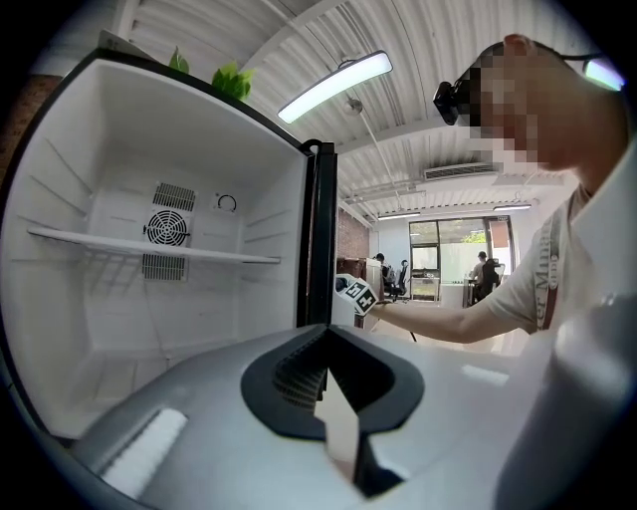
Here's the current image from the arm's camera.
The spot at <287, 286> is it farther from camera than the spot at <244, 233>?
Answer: Nope
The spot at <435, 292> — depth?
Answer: I'd estimate 142.9 in.
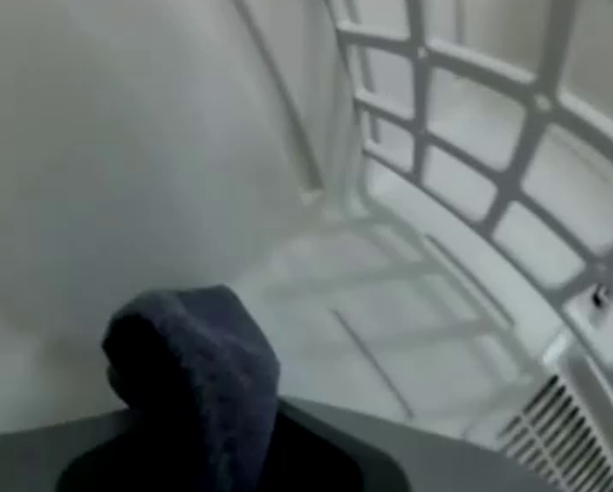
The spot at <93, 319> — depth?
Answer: I'd estimate 3.3 in.
